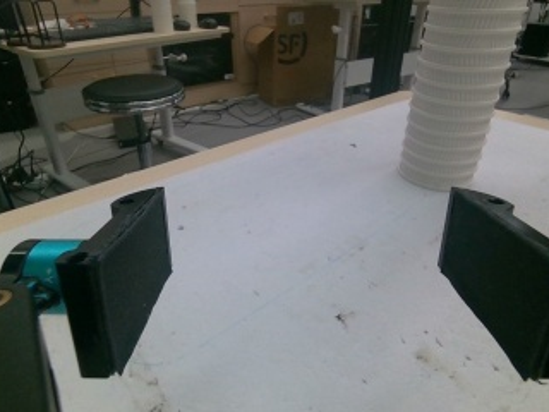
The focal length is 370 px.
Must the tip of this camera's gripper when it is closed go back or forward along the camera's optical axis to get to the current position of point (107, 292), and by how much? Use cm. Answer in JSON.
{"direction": "back", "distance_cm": 4.5}

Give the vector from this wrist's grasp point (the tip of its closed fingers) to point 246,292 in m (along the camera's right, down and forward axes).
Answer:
(-0.028, 0.052, 0.141)

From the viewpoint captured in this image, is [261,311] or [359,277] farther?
[359,277]

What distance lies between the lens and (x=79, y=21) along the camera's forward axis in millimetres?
1417

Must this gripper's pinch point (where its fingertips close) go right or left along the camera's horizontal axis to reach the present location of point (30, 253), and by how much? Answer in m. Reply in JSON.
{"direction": "left", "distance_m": 0.061}

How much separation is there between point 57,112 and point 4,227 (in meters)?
1.48

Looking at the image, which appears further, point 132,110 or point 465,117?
point 132,110

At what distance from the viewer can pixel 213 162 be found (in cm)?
44.4

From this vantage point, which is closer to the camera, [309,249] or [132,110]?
[309,249]

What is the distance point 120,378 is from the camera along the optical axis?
200 millimetres

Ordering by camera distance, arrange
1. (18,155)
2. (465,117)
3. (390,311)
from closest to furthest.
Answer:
(390,311)
(465,117)
(18,155)

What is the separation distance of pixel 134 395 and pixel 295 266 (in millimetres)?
135

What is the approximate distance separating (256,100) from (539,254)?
114.74 inches

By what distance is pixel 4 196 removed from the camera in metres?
1.39

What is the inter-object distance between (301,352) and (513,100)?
355.5 cm

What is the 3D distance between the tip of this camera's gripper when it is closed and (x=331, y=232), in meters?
0.21

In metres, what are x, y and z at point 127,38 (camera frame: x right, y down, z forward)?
(-0.510, -0.582, 1.285)

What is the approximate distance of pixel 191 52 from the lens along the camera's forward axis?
259.1 centimetres

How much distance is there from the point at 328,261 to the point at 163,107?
1.02 meters

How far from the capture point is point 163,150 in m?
2.01

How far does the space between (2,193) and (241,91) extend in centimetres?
191.7

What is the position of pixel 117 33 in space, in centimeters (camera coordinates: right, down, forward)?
(-57.1, -62.7, 134.3)

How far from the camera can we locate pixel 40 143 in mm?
2066

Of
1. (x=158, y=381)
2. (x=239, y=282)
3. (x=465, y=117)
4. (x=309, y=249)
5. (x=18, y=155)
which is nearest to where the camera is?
(x=158, y=381)

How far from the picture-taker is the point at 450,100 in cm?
33.3

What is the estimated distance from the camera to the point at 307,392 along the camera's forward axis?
0.635 feet

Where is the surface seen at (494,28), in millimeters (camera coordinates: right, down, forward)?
(178, -144, 299)
